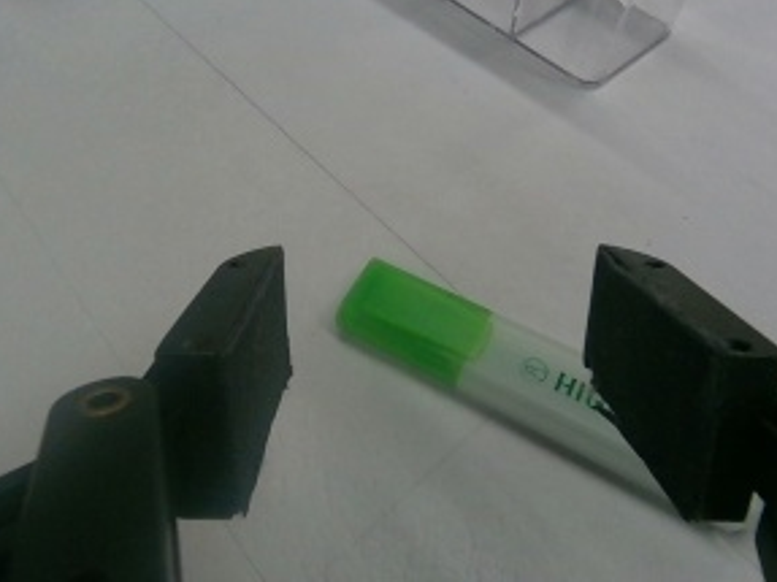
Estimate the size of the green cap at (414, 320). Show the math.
True size ≈ 3.9 cm
Edge pixels: (354, 290), (477, 352)
Size in pixels = √((477 − 354)² + (352 − 290)²) = 138 px
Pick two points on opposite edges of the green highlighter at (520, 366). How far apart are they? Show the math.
True size ≈ 2.4 cm
Edge pixels: (496, 412), (538, 333)
Size in pixels = √((538 − 496)² + (412 − 333)²) = 89 px
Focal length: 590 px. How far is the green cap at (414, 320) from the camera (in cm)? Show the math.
Distance = focal length × true size / size in pixels = 590 × 3.9 / 138 = 16.7 cm
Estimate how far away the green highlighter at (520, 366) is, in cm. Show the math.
Distance = focal length × true size / size in pixels = 590 × 2.4 / 89 = 15.9 cm
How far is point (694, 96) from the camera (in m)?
0.231
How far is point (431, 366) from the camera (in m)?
0.162
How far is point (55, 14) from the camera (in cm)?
26.8
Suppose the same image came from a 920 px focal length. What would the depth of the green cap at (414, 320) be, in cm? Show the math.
Distance = focal length × true size / size in pixels = 920 × 3.9 / 138 = 26.0 cm
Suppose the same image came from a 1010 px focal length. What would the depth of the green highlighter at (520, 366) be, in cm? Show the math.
Distance = focal length × true size / size in pixels = 1010 × 2.4 / 89 = 27.2 cm
